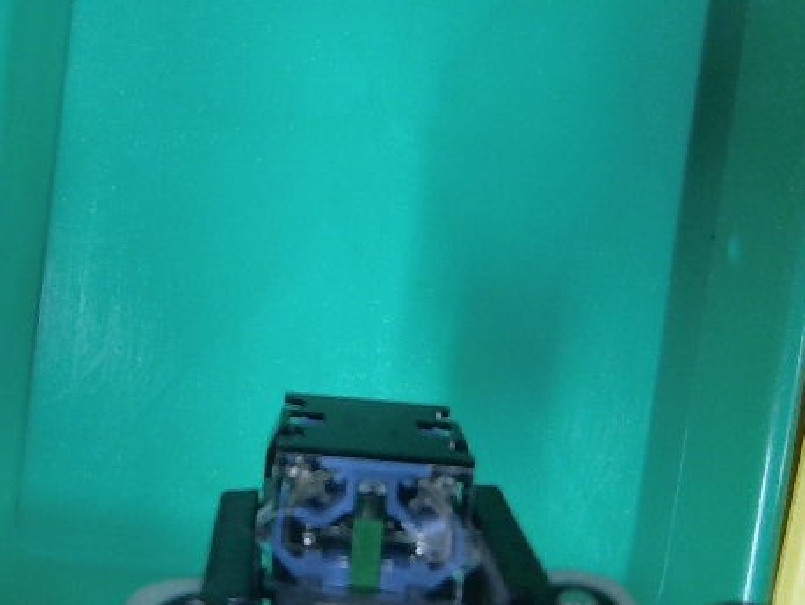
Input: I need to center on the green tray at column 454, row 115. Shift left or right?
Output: For the green tray at column 454, row 115, it's right.
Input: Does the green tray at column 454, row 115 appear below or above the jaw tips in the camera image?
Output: The green tray at column 454, row 115 appears above the jaw tips in the camera image.
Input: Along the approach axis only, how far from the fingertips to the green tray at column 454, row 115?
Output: 11 cm or so.
